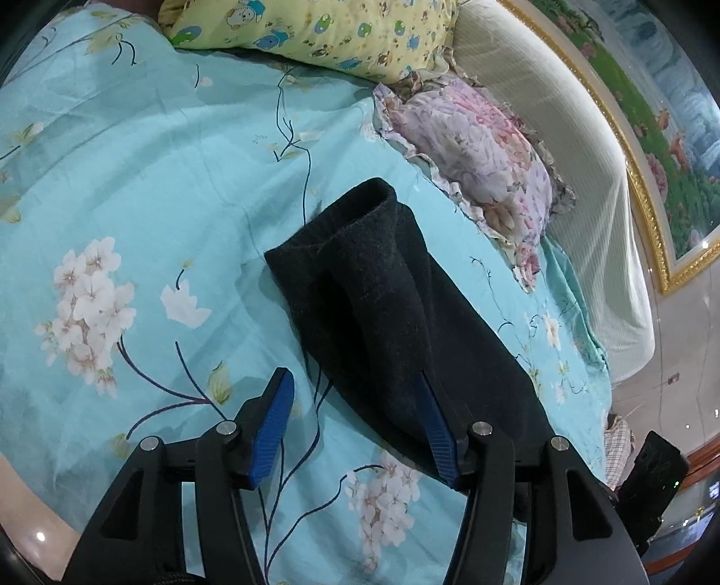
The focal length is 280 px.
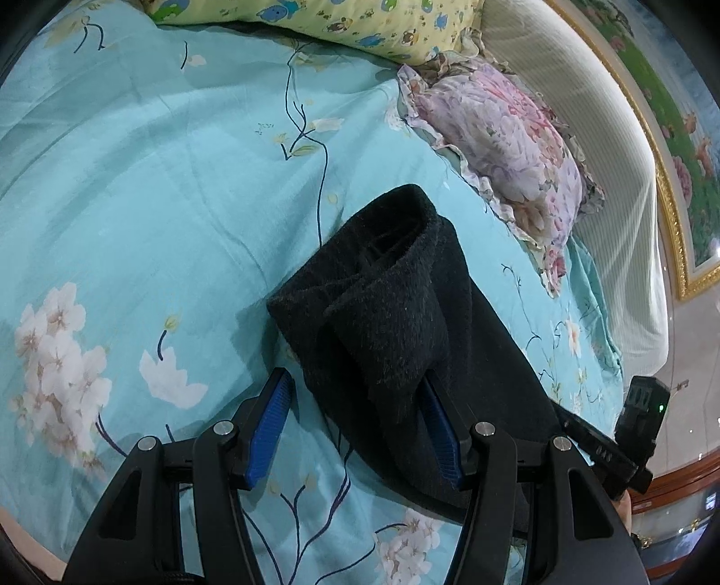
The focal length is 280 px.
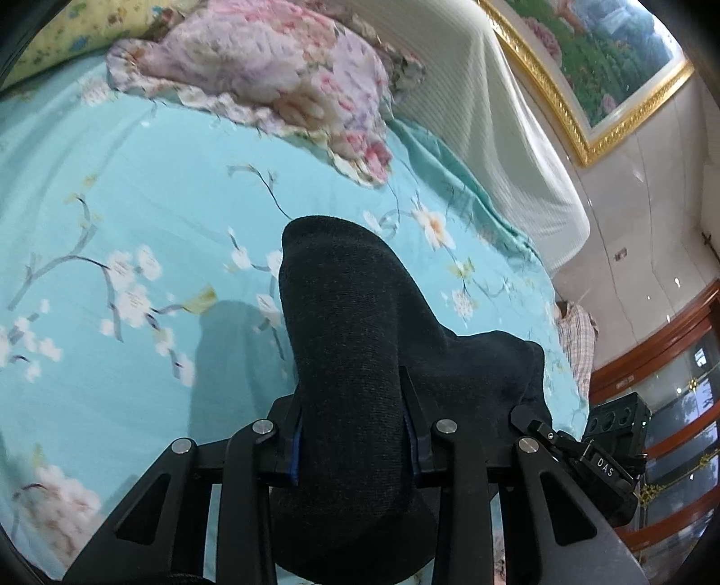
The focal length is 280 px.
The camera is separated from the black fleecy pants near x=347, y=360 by 0.09 m.
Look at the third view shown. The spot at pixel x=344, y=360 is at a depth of 0.09 m.
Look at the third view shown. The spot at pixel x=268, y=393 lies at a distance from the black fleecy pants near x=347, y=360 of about 0.10 m.
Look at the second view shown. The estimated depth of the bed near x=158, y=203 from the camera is 0.10 m.
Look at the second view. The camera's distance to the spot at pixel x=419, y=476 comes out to 0.11 m.
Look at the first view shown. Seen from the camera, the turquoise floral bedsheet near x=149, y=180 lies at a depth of 0.12 m.
